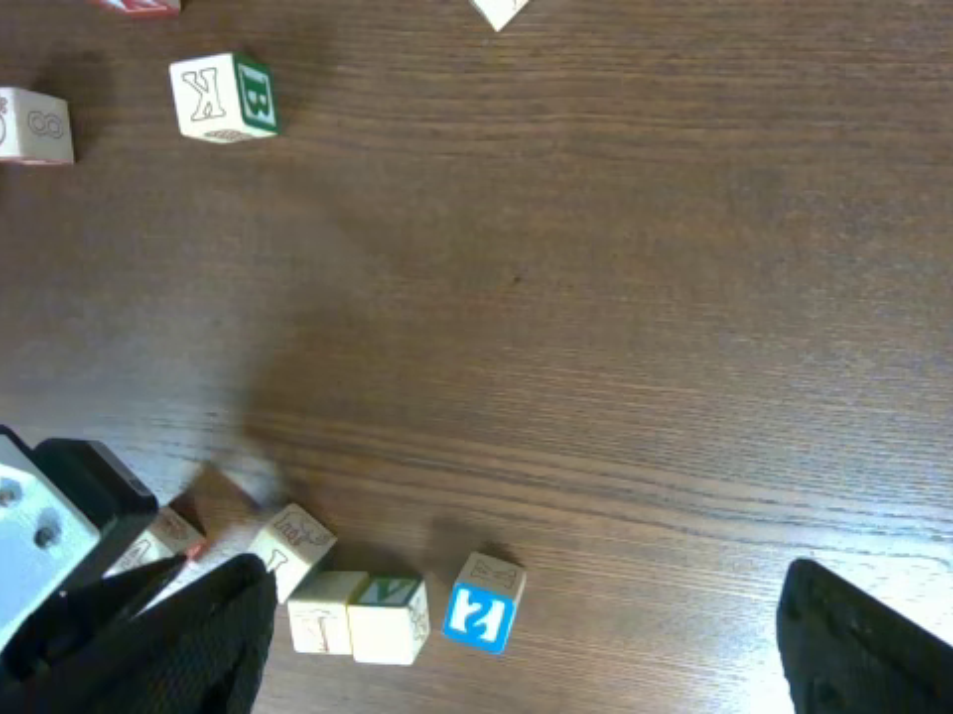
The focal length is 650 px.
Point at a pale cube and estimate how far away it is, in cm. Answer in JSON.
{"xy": [14, 118], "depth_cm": 29.4}
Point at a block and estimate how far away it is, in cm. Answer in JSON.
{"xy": [221, 82], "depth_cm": 27.4}
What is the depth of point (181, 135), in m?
0.317
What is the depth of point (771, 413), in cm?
28.8
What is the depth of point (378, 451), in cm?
32.5
